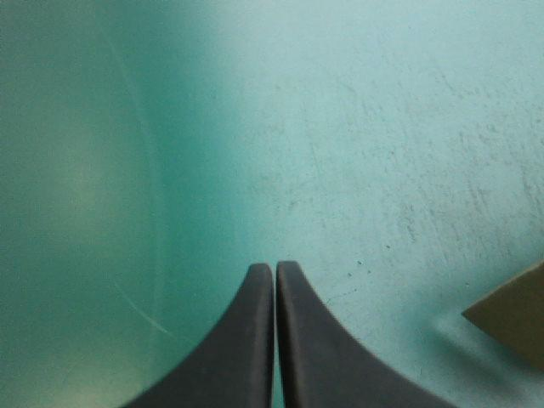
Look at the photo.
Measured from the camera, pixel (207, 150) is 421 millimeters away.
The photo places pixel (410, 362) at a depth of 336 millimeters.
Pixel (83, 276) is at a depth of 369 millimeters.
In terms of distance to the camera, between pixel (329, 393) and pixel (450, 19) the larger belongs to pixel (450, 19).
